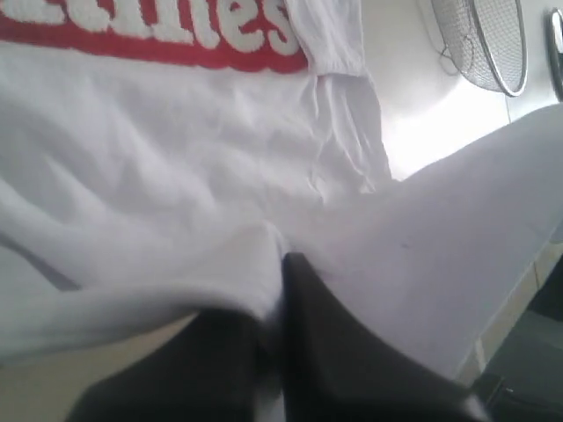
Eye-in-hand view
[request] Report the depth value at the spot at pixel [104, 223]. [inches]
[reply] 8.5 in
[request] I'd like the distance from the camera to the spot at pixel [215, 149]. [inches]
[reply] 10.5 in
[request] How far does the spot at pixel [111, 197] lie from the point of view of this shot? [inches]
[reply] 8.7 in
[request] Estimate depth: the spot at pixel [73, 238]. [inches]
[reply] 7.9 in
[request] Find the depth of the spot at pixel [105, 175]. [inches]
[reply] 8.6 in
